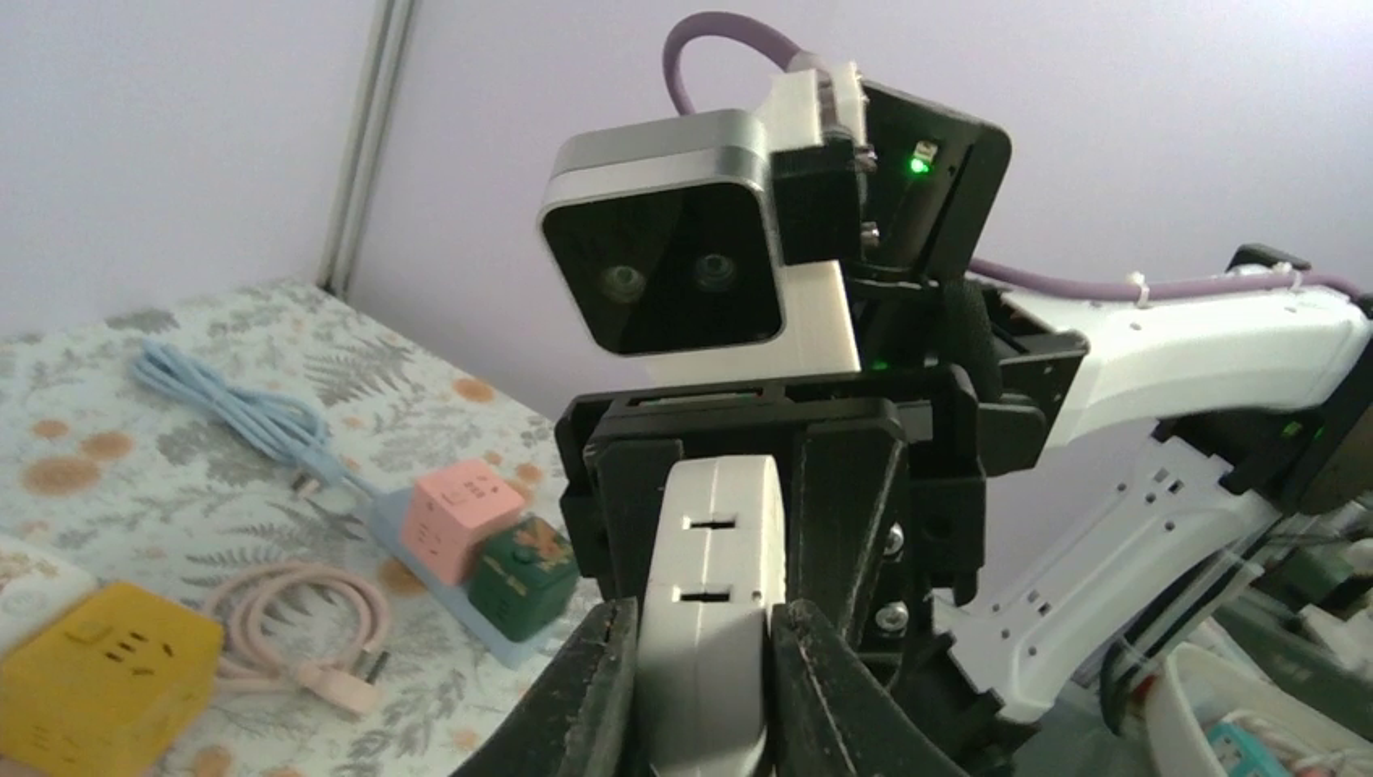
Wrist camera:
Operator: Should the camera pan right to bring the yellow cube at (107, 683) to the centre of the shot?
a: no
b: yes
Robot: a
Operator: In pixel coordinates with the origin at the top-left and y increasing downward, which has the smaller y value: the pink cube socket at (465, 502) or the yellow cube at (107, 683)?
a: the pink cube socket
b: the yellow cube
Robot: a
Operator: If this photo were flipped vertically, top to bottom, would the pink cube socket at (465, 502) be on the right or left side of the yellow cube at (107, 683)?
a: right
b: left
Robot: a
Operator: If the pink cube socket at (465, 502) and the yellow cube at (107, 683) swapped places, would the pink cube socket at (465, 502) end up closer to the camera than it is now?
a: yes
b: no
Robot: a
